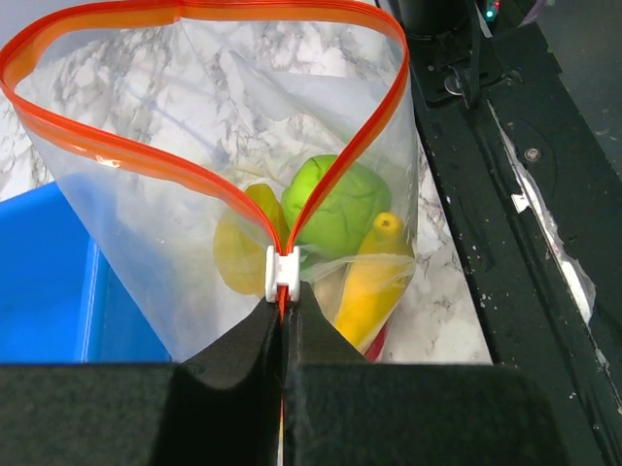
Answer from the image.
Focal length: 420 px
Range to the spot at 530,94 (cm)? Estimated at 36.3cm.
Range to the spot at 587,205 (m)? It's roughly 0.312m from the lens.
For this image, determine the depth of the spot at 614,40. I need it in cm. It's about 35.6cm away.
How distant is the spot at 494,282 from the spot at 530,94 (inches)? Roughly 6.7in in a straight line.
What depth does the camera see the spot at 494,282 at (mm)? That's 317mm.
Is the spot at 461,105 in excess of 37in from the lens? no
